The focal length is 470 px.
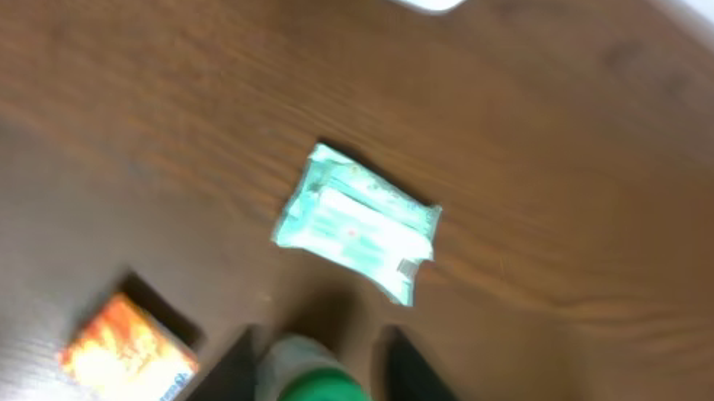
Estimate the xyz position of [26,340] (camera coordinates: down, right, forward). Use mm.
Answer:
(92, -216, 293)

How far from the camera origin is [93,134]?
0.973 feet

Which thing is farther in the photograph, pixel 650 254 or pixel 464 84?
pixel 650 254

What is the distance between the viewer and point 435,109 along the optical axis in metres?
0.395

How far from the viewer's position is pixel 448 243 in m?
0.413

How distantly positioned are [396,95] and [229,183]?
0.150 metres

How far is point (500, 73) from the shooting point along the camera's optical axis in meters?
0.417

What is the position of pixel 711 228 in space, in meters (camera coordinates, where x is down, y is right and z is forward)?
(0.030, 0.385, 0.547)

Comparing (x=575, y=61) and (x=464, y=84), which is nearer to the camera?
(x=464, y=84)

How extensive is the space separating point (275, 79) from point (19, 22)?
0.167 meters

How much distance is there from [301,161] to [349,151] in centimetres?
4.0

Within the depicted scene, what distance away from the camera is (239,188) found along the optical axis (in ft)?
1.108

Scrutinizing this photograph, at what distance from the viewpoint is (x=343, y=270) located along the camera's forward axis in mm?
377

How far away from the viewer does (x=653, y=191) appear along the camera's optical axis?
0.506 meters

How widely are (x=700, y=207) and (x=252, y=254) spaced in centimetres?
48.4

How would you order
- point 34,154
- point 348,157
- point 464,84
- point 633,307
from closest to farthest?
point 34,154 → point 348,157 → point 464,84 → point 633,307

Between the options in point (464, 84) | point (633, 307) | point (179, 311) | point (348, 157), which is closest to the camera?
point (179, 311)

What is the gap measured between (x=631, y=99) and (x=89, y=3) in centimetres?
48.4

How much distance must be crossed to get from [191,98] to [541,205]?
0.322 meters

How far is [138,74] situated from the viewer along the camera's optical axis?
0.995ft

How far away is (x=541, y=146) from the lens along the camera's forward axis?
17.43 inches

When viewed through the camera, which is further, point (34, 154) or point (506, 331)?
point (506, 331)

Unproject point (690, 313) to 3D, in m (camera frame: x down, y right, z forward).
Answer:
(0.122, 0.360, 0.546)
